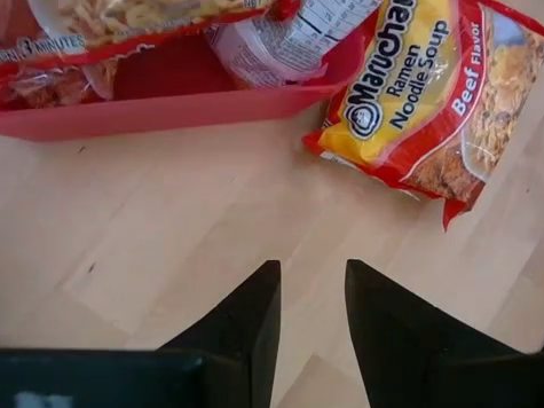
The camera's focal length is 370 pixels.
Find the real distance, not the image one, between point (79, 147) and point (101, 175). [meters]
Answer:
approx 0.02 meters
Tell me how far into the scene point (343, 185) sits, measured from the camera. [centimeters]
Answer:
I'd say 23 centimeters.
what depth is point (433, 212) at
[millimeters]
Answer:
Somewhere near 243 millimeters.
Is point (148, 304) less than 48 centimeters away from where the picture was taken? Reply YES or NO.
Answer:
YES
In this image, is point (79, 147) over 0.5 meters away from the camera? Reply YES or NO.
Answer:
NO
